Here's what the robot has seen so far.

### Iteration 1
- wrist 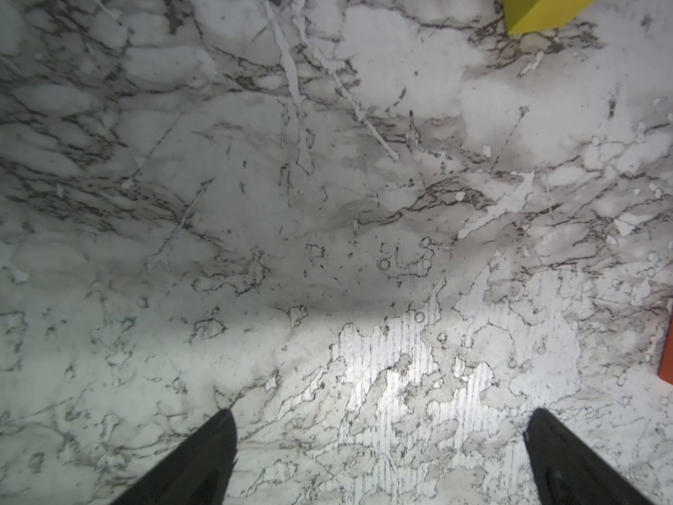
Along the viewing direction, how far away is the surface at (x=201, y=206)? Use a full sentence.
The camera sees the surface at (x=201, y=206) at a depth of 137 mm.

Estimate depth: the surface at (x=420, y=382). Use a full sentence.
Measured from the camera, the surface at (x=420, y=382) is 147 mm away.

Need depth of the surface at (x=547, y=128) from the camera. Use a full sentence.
Looking through the camera, the surface at (x=547, y=128) is about 134 mm away.


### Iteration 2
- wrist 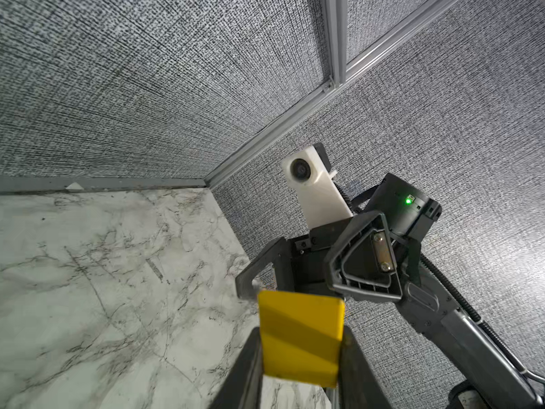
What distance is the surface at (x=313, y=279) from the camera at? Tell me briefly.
The depth of the surface at (x=313, y=279) is 217 mm.

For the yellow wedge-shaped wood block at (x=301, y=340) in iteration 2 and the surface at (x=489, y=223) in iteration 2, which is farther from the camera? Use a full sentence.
Of the yellow wedge-shaped wood block at (x=301, y=340) in iteration 2 and the surface at (x=489, y=223) in iteration 2, the more distant from the viewpoint is the surface at (x=489, y=223) in iteration 2.

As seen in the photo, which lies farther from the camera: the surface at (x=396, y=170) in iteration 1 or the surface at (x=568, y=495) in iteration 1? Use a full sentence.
As for the surface at (x=396, y=170) in iteration 1 and the surface at (x=568, y=495) in iteration 1, the farther away is the surface at (x=396, y=170) in iteration 1.

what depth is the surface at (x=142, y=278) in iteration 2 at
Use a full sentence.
In camera coordinates, the surface at (x=142, y=278) in iteration 2 has a depth of 389 mm.

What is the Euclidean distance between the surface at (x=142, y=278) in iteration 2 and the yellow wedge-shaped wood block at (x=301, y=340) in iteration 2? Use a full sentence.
A straight line from the surface at (x=142, y=278) in iteration 2 to the yellow wedge-shaped wood block at (x=301, y=340) in iteration 2 would be 386 mm long.

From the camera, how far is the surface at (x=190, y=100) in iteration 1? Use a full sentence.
The surface at (x=190, y=100) in iteration 1 has a depth from the camera of 133 mm.

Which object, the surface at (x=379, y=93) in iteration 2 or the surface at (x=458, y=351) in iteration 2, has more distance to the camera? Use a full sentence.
In terms of distance to the camera, between the surface at (x=379, y=93) in iteration 2 and the surface at (x=458, y=351) in iteration 2 the larger belongs to the surface at (x=379, y=93) in iteration 2.

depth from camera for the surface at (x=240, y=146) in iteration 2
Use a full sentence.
The range from the camera to the surface at (x=240, y=146) in iteration 2 is 688 mm.

